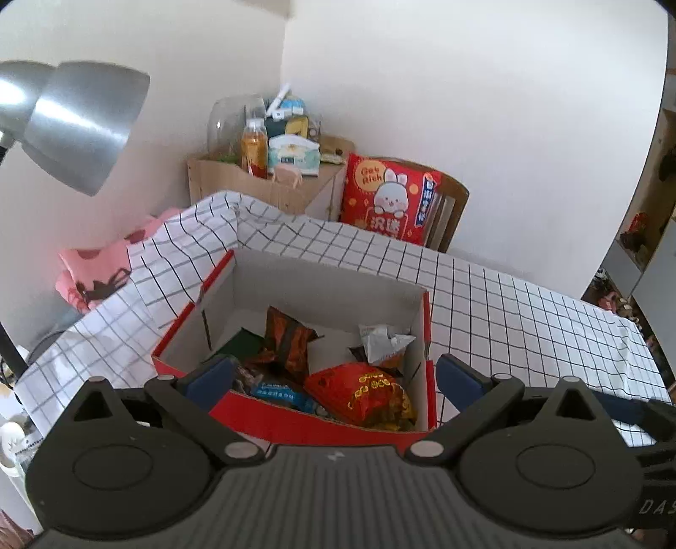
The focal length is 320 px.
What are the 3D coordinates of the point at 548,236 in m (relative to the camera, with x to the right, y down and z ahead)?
(0.927, -0.197, 1.140)

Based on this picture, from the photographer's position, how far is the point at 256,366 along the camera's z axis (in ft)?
1.205

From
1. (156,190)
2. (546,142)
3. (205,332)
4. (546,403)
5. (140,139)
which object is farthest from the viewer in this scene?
(546,142)

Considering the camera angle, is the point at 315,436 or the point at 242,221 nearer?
the point at 315,436

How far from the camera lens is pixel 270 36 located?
2.819 ft

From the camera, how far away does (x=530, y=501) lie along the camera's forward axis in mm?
38

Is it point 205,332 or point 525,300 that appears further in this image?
point 525,300

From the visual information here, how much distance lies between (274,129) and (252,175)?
27.2 cm

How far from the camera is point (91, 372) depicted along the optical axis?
30.8cm

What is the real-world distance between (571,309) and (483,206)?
0.690 m

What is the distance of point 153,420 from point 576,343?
69.8 cm

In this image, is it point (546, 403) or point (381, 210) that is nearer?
point (546, 403)

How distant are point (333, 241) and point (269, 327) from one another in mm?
312

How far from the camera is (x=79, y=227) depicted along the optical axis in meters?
0.461

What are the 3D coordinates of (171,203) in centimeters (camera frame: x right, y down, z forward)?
(-42.5, -20.2, 72.6)

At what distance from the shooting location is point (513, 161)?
102.4 centimetres

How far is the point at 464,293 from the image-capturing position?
0.584m

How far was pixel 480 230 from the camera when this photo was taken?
48.28 inches

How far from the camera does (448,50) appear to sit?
0.861m

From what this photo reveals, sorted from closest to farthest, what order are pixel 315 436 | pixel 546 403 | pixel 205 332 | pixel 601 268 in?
pixel 546 403 < pixel 315 436 < pixel 205 332 < pixel 601 268

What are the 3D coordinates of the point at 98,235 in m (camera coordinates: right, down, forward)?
(-0.490, -0.094, 0.515)

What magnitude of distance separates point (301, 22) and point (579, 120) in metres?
1.144

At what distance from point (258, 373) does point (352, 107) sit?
1.079m
